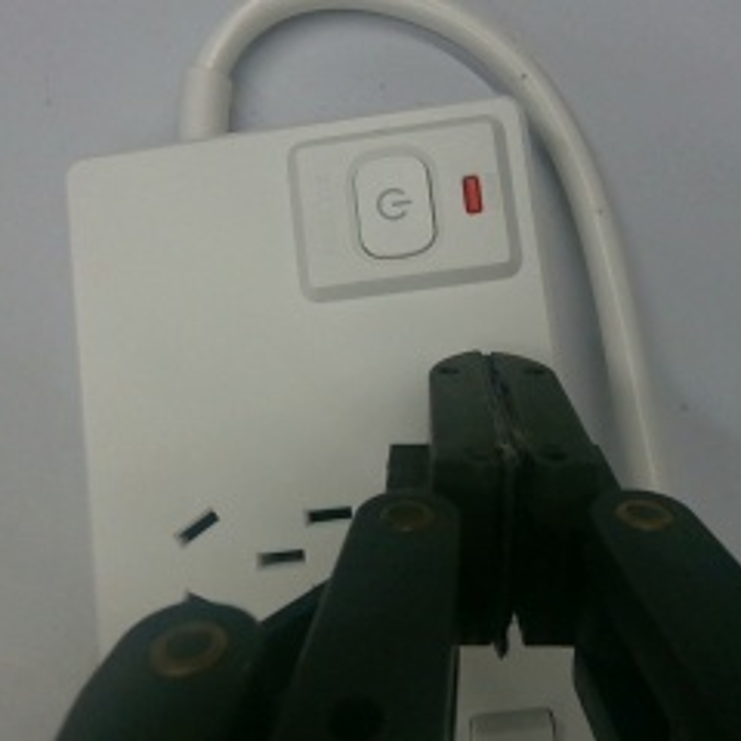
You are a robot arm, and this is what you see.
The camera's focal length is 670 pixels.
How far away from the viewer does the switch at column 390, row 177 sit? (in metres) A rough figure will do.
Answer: 0.11 metres or so.
